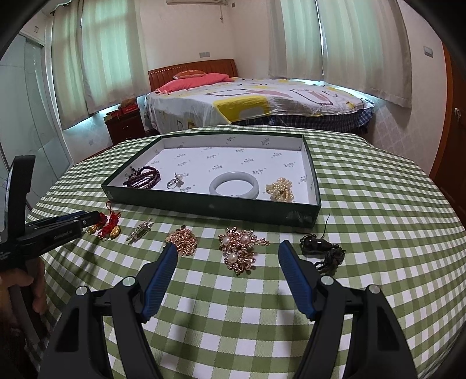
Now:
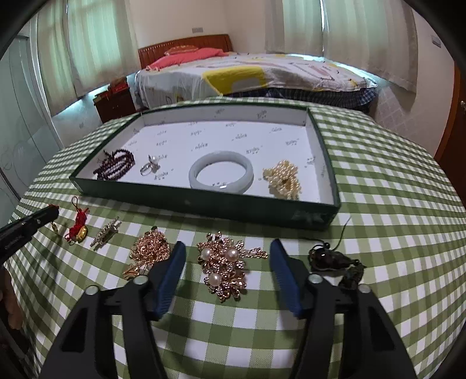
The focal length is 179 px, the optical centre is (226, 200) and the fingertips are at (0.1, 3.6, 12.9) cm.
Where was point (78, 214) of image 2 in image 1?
[111, 216]
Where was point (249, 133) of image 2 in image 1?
[255, 157]
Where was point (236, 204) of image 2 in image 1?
[248, 207]
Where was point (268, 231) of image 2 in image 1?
[271, 228]
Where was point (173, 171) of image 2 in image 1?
[195, 186]
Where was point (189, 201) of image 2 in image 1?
[213, 205]
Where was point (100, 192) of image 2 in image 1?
[131, 199]
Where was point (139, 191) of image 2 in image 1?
[172, 198]
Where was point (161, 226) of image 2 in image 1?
[188, 225]
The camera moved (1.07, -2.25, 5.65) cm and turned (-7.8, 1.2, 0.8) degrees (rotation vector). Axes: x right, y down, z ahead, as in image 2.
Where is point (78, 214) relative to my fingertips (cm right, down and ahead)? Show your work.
Match in image 1: (111, 216)
Lens distortion: too large to triangulate
Depth by eye ≈ 16.7 cm
Right of the camera ≈ -18.7 cm
Down from the camera ≈ 1.7 cm
From the fingertips = (right, down, depth) − fingertips = (-18.7, 1.7, 16.7) − (0.1, 3.6, 12.9) = (-18.8, -1.9, 3.8) cm
Between the fingers? no
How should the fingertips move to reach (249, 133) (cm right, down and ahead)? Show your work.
Match in image 1: (255, 157)
Lens distortion: small
Without the rotation = (255, 157) rotated by (7.8, -1.2, -0.8) degrees = (252, 130)
Shift in x = 252 − 249 = 3 px, too small to triangulate
Depth by eye ≈ 25.6 cm
Right of the camera ≈ 3.4 cm
Down from the camera ≈ -10.2 cm
From the fingertips = (right, down, depth) − fingertips = (3.4, -10.2, 25.6) − (0.1, 3.6, 12.9) = (3.3, -13.8, 12.7) cm
Between the fingers? no
